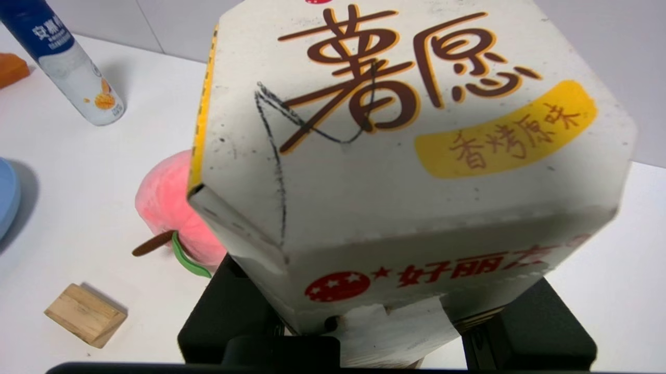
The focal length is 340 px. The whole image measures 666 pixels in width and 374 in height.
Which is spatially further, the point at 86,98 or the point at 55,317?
the point at 86,98

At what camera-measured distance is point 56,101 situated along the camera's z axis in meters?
0.52

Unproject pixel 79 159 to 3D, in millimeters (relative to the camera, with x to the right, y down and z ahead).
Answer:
(-333, -42, 436)

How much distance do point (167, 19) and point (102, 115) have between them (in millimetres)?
164

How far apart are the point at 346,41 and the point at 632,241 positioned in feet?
1.29

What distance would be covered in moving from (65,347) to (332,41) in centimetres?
36.2

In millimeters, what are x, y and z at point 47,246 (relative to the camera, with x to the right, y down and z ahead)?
(-303, 58, 352)

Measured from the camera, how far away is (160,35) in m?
0.52

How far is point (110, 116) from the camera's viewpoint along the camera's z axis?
0.46 m

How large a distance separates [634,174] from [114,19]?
751 mm

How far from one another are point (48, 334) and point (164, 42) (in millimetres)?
433

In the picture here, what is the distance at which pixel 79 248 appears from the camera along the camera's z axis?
1.153ft

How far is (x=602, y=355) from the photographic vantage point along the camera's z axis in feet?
0.87

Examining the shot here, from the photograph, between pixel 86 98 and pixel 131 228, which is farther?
pixel 86 98

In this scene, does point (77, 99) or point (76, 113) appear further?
point (76, 113)

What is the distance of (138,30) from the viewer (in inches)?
21.33

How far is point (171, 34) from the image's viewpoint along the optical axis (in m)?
0.51

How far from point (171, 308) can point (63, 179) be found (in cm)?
24.7

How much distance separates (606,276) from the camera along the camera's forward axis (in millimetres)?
304

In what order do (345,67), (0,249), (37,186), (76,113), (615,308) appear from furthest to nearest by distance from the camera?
(76,113) > (37,186) > (0,249) > (615,308) > (345,67)

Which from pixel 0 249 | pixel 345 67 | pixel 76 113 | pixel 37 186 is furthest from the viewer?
pixel 76 113

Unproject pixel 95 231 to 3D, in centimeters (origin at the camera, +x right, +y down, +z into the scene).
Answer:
(-26.0, 4.4, 36.5)

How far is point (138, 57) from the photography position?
0.58 metres
